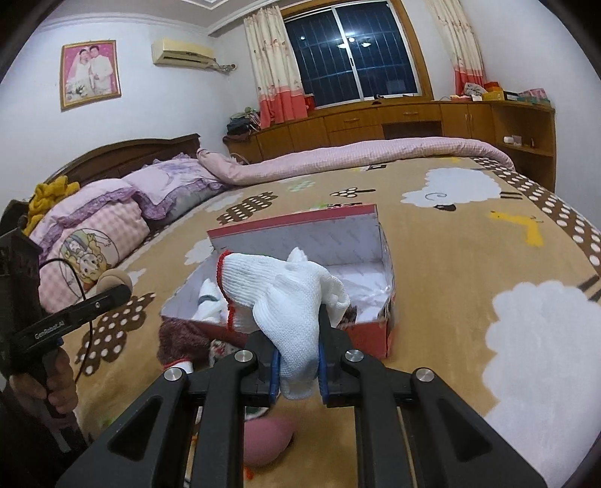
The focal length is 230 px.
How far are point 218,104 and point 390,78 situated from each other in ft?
6.704

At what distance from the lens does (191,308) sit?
317 millimetres

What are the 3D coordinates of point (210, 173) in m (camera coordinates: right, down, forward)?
(-0.518, -0.454, 1.215)

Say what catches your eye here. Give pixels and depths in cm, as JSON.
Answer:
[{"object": "white glove", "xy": [289, 300], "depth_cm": 9.7}]

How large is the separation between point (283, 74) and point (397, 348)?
2.698 m

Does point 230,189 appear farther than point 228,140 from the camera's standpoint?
No

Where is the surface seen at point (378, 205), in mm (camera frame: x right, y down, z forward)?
(176, -104, 492)

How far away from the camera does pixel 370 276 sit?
0.964ft

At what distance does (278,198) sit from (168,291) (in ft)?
1.565

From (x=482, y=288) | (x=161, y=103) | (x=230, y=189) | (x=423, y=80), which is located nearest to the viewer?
(x=482, y=288)

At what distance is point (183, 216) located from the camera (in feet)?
3.335

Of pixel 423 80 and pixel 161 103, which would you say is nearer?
pixel 161 103

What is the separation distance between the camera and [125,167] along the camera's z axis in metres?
1.258

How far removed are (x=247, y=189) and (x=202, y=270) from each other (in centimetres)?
81.2

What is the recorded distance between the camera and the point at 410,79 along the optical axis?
1838mm

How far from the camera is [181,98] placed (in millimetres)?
1723

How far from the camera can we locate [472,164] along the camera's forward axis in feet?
2.052

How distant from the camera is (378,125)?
1.830 meters
